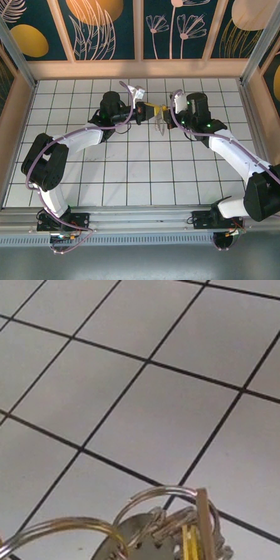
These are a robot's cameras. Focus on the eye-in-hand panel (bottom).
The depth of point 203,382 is 411 millimeters.
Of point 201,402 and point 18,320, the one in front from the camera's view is point 201,402.
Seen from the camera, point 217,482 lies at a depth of 350 millimeters.
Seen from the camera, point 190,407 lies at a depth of 401 millimeters.
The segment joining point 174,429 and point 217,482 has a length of 64 millimeters.
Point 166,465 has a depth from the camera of 376 millimeters.
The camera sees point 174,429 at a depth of 393 millimeters.
